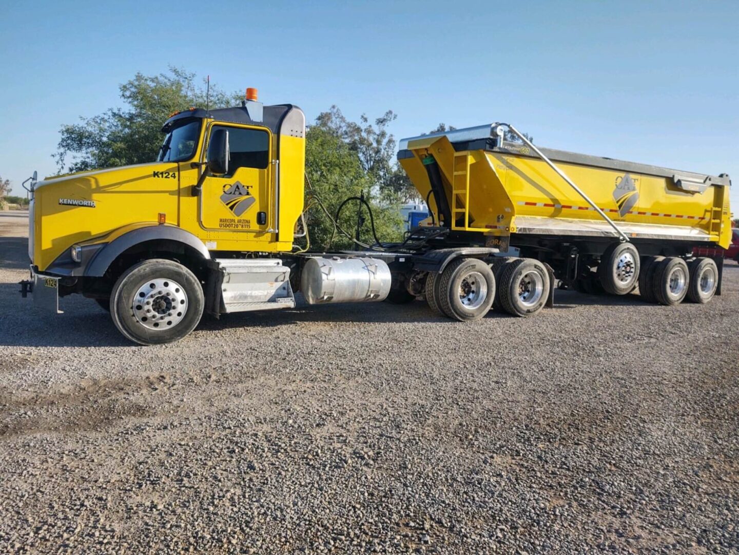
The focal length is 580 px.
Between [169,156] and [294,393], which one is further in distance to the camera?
[169,156]

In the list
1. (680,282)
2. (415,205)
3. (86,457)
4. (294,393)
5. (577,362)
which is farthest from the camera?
(415,205)

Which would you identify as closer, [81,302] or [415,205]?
[81,302]

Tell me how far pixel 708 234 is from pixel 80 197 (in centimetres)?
1313

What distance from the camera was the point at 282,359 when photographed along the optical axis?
6.49 metres

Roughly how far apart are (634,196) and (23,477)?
11569 millimetres

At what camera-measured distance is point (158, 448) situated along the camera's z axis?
156 inches

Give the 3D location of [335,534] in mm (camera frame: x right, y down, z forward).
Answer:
(-177, 1329, 2990)

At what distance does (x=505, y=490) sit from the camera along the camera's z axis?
3.52 metres

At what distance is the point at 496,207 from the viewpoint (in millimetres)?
10102

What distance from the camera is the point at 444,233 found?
10.5 m

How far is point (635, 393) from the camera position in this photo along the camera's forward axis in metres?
5.62

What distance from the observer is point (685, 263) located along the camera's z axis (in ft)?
41.7

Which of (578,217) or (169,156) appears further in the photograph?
(578,217)

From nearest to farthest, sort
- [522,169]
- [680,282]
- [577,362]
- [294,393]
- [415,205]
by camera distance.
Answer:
[294,393], [577,362], [522,169], [680,282], [415,205]

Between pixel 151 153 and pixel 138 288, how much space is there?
9.51 meters

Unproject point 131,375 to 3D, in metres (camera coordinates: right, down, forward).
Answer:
(-2.35, 0.97, 5.71)

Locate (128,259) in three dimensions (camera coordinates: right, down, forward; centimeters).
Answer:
(-312, -24, 748)

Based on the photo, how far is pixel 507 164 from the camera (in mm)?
9836

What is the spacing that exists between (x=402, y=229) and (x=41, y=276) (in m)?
12.2

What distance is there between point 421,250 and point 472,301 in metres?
1.51

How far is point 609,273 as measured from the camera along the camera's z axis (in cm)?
1158

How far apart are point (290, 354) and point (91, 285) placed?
9.05 feet
